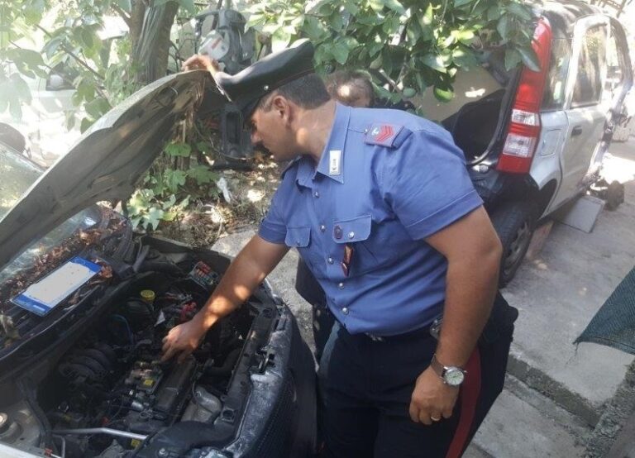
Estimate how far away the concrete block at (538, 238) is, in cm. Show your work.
Edges: (548, 221), (530, 261)
Physical size ≈ 35.0 cm
Size in the image = √((548 - 530)² + (261 - 221)²) = 44 px
Focal length ≈ 500 px
Depth = focal length · physical size / size in the image = 500 · 35.0 / 44 = 397.7 cm
